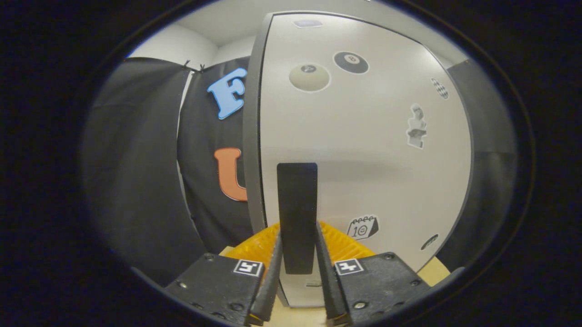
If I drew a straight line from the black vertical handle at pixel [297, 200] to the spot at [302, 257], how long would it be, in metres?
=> 0.079 metres.
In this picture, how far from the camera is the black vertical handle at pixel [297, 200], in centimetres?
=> 13.1 centimetres.
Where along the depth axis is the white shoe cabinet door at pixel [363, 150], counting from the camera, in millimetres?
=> 149 millimetres.
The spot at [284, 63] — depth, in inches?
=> 5.4 inches.
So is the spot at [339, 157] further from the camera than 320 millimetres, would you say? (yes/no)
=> No.
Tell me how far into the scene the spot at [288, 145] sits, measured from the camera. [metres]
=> 0.149 metres.
